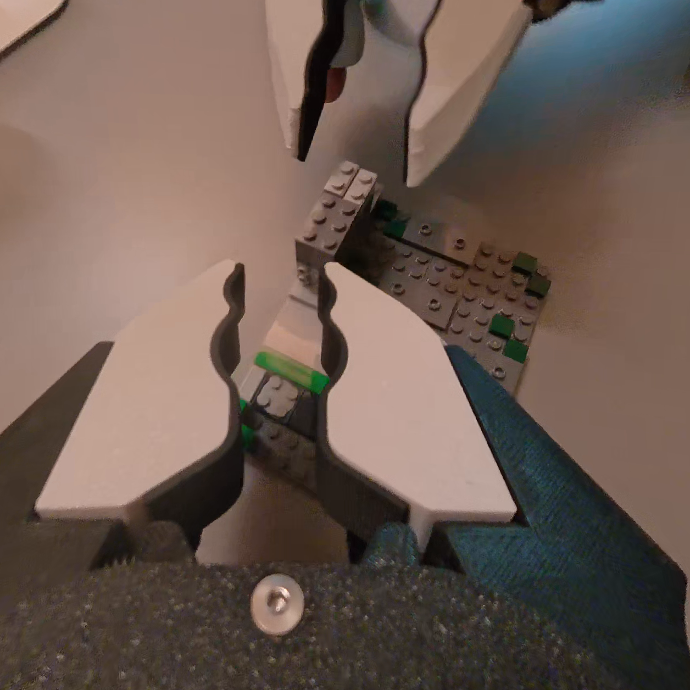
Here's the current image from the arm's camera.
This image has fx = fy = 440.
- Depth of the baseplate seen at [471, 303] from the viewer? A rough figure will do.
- 0.20 m.
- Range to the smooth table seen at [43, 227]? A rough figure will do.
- 0.19 m.
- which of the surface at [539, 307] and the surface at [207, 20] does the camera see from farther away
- The surface at [207, 20].
